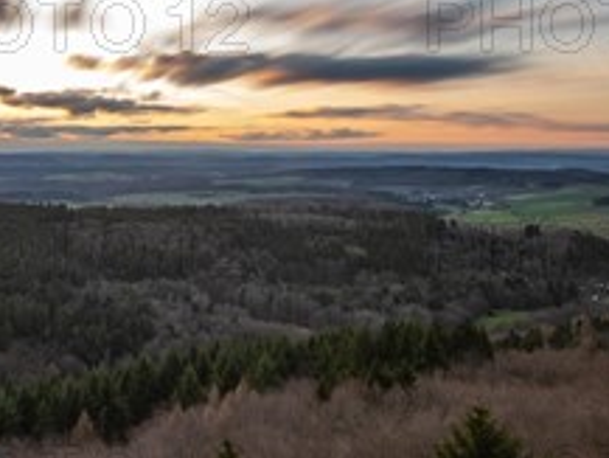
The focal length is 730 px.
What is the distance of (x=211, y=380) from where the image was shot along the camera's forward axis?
57100 millimetres

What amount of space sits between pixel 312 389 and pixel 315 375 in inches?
167

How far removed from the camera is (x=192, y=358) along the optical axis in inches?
2458

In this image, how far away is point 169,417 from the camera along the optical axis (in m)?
51.8

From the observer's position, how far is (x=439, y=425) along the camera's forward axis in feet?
135

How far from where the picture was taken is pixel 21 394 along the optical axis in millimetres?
53660

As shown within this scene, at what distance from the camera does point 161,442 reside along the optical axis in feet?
153

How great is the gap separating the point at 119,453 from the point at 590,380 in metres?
27.4

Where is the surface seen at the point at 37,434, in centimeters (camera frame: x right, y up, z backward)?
(-1933, -1446, -5231)

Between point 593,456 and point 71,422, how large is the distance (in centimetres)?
3417

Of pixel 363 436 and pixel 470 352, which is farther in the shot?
pixel 470 352

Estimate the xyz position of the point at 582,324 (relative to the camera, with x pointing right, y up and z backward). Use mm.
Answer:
(21935, -7149, -70805)

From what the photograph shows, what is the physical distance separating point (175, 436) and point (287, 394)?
7.98 m

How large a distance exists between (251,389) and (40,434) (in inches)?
601

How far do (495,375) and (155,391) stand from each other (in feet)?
80.1

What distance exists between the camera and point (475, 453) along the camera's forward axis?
19.3 m

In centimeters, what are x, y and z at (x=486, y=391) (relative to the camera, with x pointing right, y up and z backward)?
(912, -841, -4561)

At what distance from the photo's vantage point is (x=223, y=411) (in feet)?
161

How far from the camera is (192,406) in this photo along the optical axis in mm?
55099
